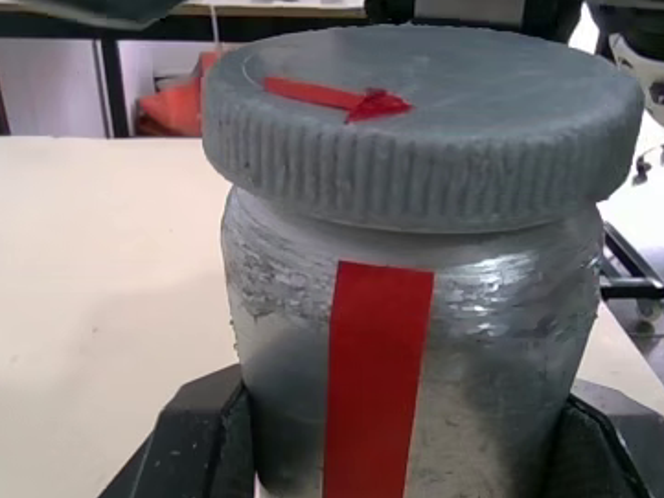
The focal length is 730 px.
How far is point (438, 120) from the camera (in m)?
0.07
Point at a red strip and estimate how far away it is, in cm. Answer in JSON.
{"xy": [381, 304], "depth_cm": 6.9}
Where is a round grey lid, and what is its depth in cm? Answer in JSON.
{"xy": [515, 135], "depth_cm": 6.2}
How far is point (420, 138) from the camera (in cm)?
6.1
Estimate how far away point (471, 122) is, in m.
0.06
